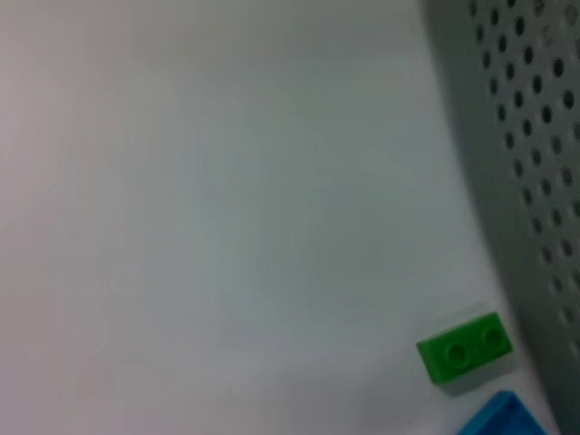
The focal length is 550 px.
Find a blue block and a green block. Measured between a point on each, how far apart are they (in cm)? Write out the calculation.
Blue block: at (504, 416), depth ≈ 20.3 cm
Green block: at (478, 342), depth ≈ 20.6 cm
Gap in the image plane ≈ 2.8 cm
Depth gap = 20.6 − 20.3 = 0.3 cm
Straight-line distance = √(gap in the image plane² + depth gap²) = √(2.8² + 0.3²) = 2.8 cm
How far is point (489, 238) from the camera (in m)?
0.220
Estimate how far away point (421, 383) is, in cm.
20.7
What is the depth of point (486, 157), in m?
0.209
